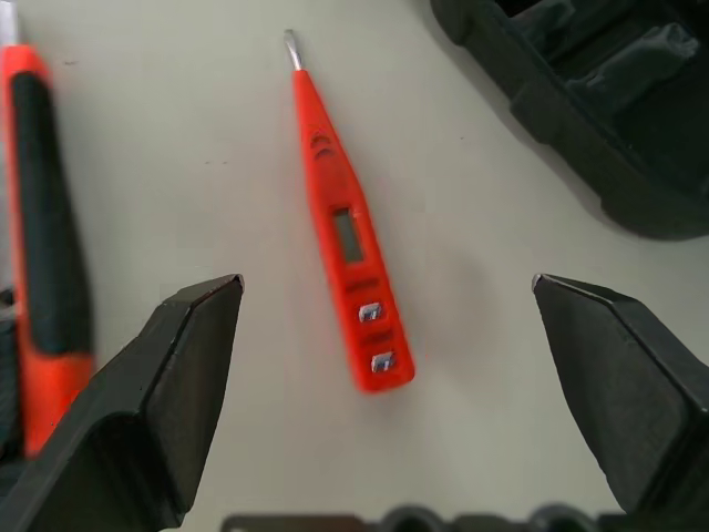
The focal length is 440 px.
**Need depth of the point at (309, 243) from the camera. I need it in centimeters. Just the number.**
13.9

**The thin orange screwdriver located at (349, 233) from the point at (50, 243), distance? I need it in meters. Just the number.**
0.084

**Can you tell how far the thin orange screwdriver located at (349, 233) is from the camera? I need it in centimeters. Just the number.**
13.0

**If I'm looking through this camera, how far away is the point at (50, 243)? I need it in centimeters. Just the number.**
12.2

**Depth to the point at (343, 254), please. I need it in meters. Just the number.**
0.128

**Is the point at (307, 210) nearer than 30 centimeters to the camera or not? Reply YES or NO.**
YES

